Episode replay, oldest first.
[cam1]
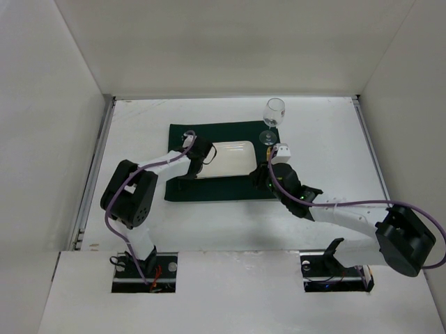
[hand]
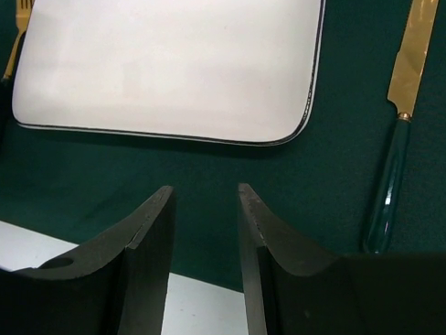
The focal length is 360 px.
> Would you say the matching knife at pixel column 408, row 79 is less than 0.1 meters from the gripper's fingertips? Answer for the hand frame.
No.
